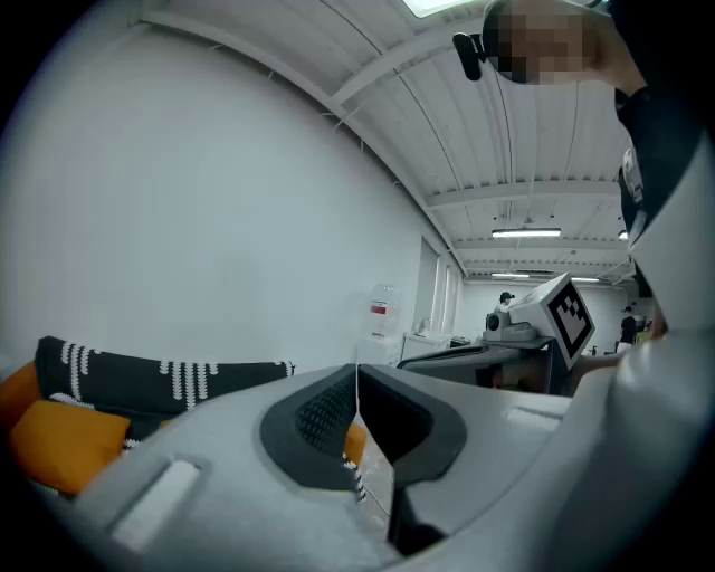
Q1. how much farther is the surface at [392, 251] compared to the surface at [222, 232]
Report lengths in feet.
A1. 4.0 ft

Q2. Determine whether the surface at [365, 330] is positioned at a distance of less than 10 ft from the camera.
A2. Yes

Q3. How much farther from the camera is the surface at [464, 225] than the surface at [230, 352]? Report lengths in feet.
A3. 7.3 ft

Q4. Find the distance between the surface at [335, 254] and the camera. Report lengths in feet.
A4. 4.4 ft

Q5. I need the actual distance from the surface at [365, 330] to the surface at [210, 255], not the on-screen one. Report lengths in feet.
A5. 4.3 ft

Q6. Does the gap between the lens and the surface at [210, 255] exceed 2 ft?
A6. Yes

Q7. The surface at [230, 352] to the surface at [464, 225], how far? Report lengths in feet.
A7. 13.1 ft

